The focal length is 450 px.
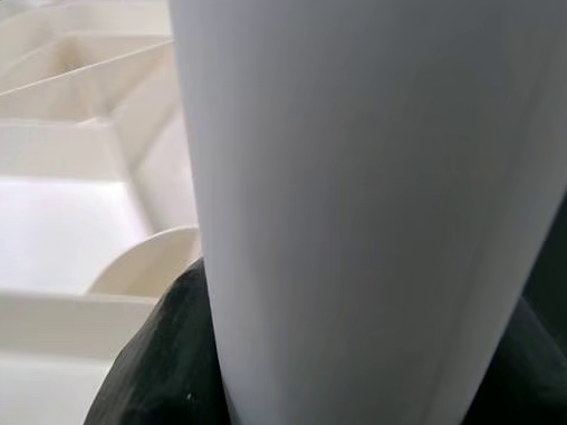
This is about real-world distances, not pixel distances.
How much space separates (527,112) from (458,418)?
0.040m

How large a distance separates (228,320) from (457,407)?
0.031 m

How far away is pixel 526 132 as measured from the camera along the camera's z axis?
0.048 metres

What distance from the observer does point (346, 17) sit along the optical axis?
41mm

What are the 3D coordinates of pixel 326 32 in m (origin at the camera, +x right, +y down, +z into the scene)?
(0.004, -0.017, 0.042)

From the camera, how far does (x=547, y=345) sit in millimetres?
58

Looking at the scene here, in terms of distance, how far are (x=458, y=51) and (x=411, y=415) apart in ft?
0.137

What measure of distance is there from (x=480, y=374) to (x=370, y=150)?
0.033 metres

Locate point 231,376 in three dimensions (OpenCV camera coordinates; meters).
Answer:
(-0.007, 0.021, 0.059)

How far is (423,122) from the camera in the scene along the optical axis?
0.149ft

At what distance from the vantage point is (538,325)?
6.0cm

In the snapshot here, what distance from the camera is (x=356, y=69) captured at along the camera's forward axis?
0.141 ft

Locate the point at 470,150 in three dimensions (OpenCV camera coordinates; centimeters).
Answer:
(2.0, -0.7, 4.8)

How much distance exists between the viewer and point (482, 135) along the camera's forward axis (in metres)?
0.047

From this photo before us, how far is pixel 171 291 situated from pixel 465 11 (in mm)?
54

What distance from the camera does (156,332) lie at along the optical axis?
0.204 ft

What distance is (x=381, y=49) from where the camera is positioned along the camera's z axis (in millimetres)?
42
